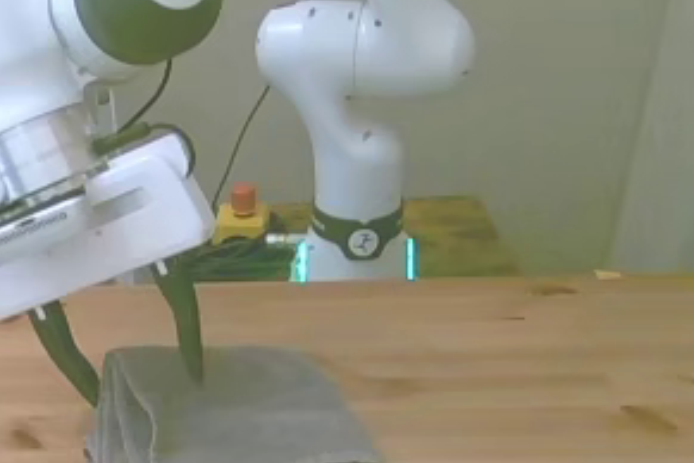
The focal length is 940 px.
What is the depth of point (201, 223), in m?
0.68
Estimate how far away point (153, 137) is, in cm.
67.3
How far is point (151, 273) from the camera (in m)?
0.70
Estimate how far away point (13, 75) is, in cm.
64.9
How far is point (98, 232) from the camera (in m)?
0.69
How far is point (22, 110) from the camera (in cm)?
65.2
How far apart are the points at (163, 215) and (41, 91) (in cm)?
12.0
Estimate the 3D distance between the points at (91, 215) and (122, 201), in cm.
2.7
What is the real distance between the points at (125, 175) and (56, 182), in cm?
5.0
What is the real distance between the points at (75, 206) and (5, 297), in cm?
9.5
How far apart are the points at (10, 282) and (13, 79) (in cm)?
15.4
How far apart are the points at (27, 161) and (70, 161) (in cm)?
3.0
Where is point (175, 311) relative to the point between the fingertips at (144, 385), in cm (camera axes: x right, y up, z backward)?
2.6, 5.7, 4.0
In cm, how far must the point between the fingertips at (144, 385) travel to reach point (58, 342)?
7.5
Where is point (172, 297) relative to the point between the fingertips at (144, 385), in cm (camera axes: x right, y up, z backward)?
2.5, 6.7, 4.4
